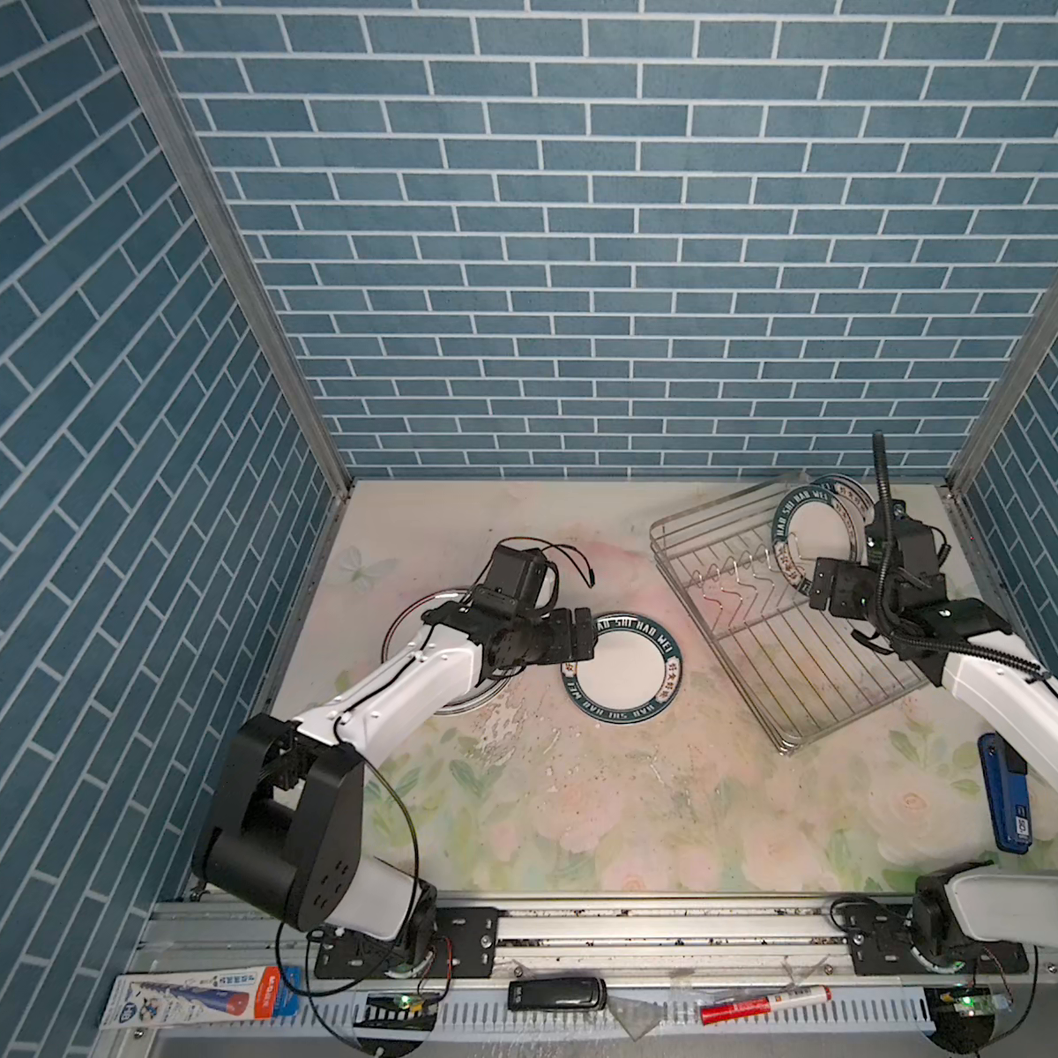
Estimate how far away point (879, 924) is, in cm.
75.8
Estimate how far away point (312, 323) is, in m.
1.010
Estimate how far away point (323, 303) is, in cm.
98.6
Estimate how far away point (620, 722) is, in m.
0.906
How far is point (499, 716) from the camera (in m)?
0.935
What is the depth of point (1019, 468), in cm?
109.4
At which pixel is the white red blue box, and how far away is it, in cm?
(264, 986), 71.0 cm
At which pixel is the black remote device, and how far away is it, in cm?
(548, 991), 73.8 cm
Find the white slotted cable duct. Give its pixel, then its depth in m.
(885, 1009), 0.719 m
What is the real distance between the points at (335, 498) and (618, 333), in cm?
65.4
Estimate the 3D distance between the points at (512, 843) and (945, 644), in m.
0.575
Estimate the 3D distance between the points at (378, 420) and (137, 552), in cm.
49.0
